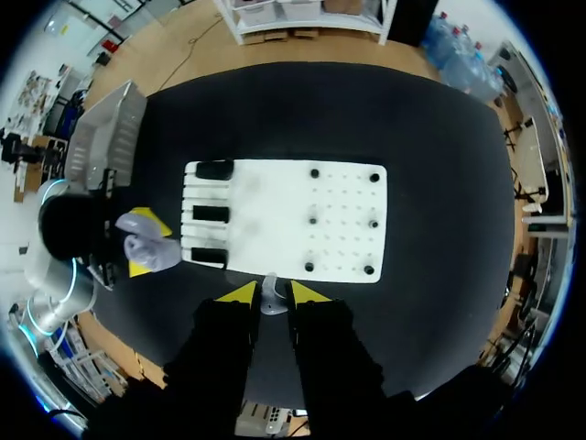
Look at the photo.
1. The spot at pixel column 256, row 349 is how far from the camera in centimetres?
26
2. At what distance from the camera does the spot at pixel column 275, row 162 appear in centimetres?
26
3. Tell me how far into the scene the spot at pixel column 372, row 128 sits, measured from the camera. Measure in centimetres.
24
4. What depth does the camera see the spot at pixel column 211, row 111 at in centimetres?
28
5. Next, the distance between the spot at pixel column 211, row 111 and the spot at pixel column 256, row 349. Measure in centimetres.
41
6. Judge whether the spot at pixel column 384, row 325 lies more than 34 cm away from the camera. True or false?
false
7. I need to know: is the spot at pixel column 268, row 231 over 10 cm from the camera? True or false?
true
